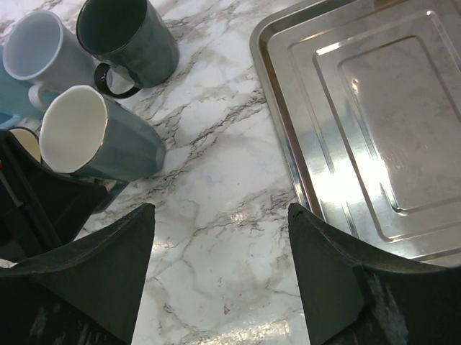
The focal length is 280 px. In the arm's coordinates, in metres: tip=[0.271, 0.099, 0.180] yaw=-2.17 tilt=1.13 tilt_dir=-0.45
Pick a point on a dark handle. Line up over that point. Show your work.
Dark handle: at (101, 71)
Going straight down, the gripper lands at: (271, 226)
Error right in the image ≈ -0.163 m
Error up in the image ≈ 0.165 m
Image right, in the arm's axes = (cos(yaw), sin(yaw)) = (cos(-2.17), sin(-2.17)) = (-0.564, -0.826)
Image up, in the arm's axes = (-sin(yaw), cos(yaw)) = (0.826, -0.564)
Move = error right · image right + error up · image up = -0.163 · (-0.564, -0.826) + 0.165 · (0.826, -0.564) = (0.228, 0.042) m
New position = tip + move = (0.271, 0.099) + (0.228, 0.042) = (0.499, 0.141) m
Distance to move = √(0.228² + 0.042²) = 0.232 m
Lined up before the move (within 0.02 m)? 0.232 ≥ 0.02, so no
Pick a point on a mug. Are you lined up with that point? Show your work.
Mug: at (124, 32)
Going straight down, the gripper lands at: (271, 226)
Error right in the image ≈ -0.162 m
Error up in the image ≈ 0.236 m
Image right, in the arm's axes = (cos(yaw), sin(yaw)) = (cos(-2.17), sin(-2.17)) = (-0.564, -0.826)
Image up, in the arm's axes = (-sin(yaw), cos(yaw)) = (0.826, -0.564)
Move = error right · image right + error up · image up = -0.162 · (-0.564, -0.826) + 0.236 · (0.826, -0.564) = (0.286, 0.001) m
New position = tip + move = (0.271, 0.099) + (0.286, 0.001) = (0.557, 0.100) m
Distance to move = √(0.286² + 0.001²) = 0.286 m
Lined up (within 0.02 m)? 0.286 ≥ 0.02, so no
